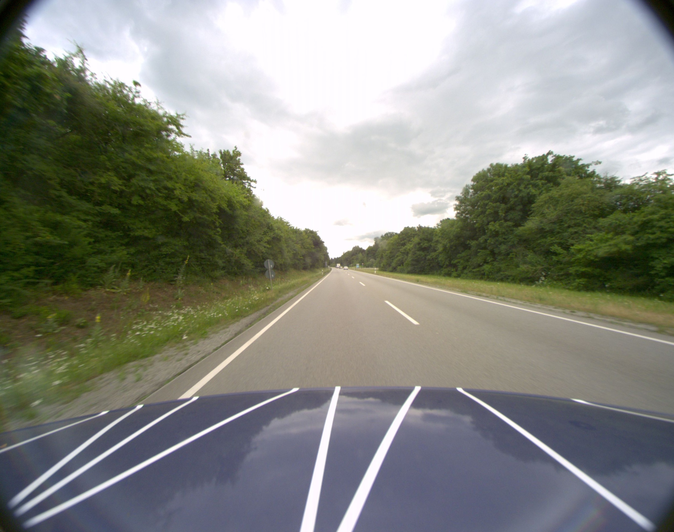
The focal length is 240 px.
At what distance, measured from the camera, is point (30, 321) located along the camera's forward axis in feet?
18.3

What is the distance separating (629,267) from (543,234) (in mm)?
6792

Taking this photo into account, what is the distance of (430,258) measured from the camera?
138 feet

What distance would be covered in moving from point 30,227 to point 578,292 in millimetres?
25381

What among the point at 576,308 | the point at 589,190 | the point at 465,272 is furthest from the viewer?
the point at 465,272

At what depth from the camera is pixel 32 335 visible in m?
5.36

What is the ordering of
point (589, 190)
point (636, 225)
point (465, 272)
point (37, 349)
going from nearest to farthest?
point (37, 349)
point (636, 225)
point (589, 190)
point (465, 272)

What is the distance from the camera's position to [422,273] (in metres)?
43.6

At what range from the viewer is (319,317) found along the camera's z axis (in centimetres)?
783

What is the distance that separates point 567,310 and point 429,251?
36.2 metres

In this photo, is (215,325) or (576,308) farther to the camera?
(576,308)

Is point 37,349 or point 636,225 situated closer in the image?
point 37,349

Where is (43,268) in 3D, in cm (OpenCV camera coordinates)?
(-776, 0, 622)

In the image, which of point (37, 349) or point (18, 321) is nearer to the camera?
point (37, 349)

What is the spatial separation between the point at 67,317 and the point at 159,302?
11.2 ft

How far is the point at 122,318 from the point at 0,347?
2.60 m

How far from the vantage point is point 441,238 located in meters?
39.7

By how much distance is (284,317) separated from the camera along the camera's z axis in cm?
796

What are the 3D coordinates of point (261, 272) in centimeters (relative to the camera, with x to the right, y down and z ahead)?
(-756, 41, 2317)

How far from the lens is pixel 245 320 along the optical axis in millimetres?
7784

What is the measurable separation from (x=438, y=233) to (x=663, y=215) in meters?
32.9

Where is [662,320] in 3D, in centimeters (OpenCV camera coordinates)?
(963, 155, 703)

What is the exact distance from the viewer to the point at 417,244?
44350 mm
